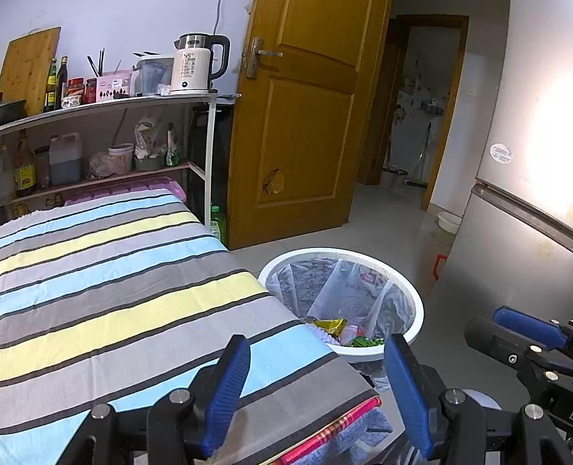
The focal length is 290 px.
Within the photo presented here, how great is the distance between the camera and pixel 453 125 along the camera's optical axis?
80.37 inches

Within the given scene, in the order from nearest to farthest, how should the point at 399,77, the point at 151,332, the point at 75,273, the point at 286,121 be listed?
the point at 151,332 → the point at 75,273 → the point at 286,121 → the point at 399,77

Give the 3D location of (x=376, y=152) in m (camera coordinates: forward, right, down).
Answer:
(2.837, 0.928, -0.863)

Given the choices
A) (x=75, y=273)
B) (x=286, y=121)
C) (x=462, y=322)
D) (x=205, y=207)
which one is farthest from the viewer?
(x=286, y=121)

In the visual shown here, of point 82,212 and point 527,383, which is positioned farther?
point 82,212

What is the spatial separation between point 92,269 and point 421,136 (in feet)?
12.594

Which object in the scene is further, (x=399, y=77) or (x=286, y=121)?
(x=399, y=77)

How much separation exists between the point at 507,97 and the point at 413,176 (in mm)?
3081

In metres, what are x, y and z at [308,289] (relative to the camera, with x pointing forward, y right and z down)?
(0.511, 0.039, 0.103)

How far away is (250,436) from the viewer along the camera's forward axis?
6.03 inches

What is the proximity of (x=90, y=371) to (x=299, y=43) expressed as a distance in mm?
1328

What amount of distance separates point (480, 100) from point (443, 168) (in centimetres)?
73.7

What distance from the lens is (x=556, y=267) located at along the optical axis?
405 mm

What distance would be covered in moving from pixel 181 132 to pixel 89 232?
1.046 metres

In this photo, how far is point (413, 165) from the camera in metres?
3.394

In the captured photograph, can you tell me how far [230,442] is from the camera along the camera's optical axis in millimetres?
147

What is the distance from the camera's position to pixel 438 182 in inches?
90.17

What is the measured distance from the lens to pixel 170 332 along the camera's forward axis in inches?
9.27

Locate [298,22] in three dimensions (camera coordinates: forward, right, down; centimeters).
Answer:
(101.6, 2.4, -94.4)

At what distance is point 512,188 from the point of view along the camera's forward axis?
48.9 cm

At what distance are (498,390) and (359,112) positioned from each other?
57.55 inches

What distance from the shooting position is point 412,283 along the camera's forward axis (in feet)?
4.271
